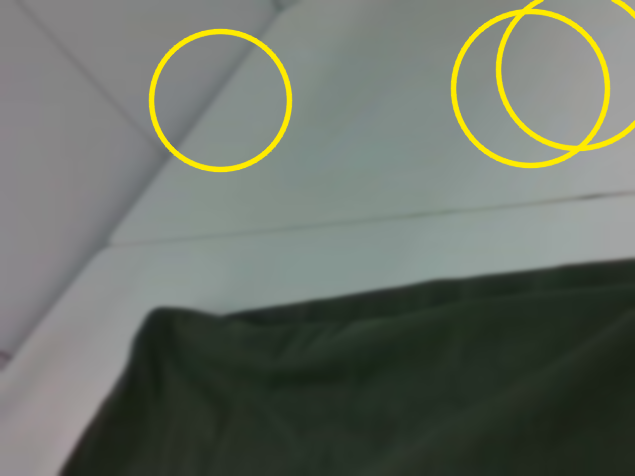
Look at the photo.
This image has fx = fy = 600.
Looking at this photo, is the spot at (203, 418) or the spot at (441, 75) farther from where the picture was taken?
Checking the spot at (203, 418) against the spot at (441, 75), the farther from the camera turns out to be the spot at (441, 75).
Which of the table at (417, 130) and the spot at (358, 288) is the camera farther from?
Between the table at (417, 130) and the spot at (358, 288), the greater distance from the camera belongs to the table at (417, 130).
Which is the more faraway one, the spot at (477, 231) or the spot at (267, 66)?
From the camera's viewpoint, the farther of the spot at (477, 231) and the spot at (267, 66) is the spot at (267, 66).
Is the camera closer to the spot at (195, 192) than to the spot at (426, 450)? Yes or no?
no
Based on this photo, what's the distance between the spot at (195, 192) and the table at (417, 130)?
Going straight from the spot at (195, 192) to the table at (417, 130) covers 35.2 cm.
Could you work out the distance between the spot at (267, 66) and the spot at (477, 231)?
From the spot at (267, 66) to the spot at (477, 231) it is 65.4 cm.
